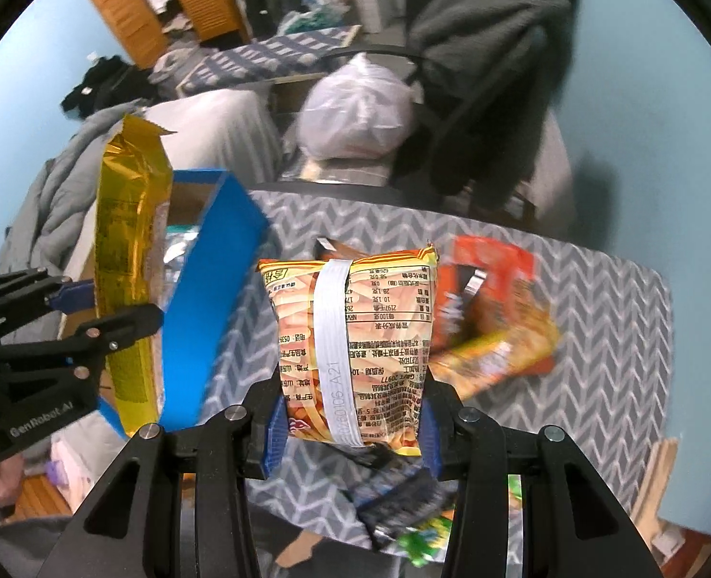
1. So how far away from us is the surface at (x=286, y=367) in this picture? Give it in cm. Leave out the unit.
9.1
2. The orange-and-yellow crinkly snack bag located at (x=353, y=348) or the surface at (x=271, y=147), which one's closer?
orange-and-yellow crinkly snack bag located at (x=353, y=348)
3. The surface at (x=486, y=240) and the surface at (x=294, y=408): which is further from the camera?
surface at (x=486, y=240)
